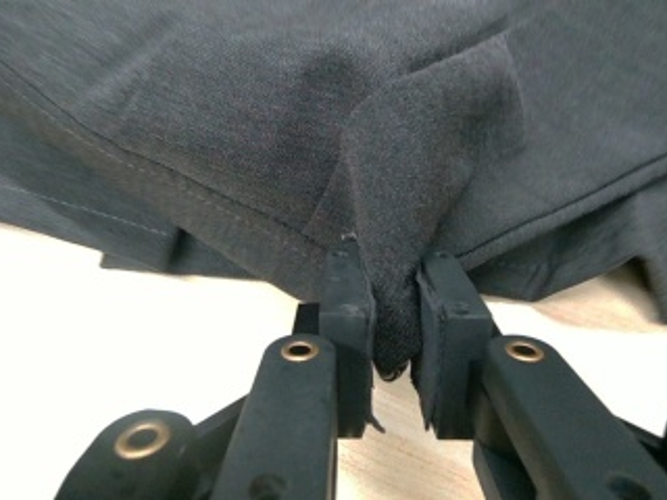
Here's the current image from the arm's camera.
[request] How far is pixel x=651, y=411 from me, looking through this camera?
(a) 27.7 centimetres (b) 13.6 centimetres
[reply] (b)
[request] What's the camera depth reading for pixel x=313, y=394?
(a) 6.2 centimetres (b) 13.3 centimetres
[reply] (a)
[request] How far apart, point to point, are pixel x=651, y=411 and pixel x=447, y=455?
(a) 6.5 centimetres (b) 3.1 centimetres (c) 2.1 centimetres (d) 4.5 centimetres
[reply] (a)
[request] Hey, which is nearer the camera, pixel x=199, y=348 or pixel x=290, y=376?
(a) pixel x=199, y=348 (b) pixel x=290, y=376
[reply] (b)
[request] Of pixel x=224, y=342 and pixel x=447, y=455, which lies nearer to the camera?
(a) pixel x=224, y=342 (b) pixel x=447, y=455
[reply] (b)
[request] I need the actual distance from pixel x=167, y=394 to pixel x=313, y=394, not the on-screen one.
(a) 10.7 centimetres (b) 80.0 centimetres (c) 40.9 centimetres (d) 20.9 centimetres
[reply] (a)
